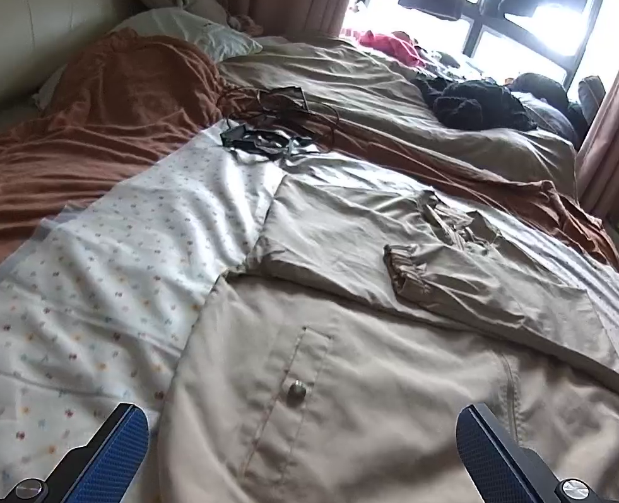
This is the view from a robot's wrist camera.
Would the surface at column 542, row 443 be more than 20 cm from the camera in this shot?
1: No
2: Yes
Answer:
2: Yes
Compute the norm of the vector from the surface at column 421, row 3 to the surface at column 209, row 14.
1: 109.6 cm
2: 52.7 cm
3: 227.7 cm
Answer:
1: 109.6 cm
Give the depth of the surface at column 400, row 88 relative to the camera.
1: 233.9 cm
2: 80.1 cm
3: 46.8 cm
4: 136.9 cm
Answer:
4: 136.9 cm
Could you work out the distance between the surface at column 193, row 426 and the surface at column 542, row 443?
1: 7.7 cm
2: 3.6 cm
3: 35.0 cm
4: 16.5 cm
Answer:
3: 35.0 cm
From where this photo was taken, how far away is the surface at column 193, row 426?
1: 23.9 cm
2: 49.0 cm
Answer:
1: 23.9 cm
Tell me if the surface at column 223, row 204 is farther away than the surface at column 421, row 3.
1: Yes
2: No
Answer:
2: No
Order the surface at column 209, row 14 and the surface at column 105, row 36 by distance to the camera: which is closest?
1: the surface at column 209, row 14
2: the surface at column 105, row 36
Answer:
2: the surface at column 105, row 36
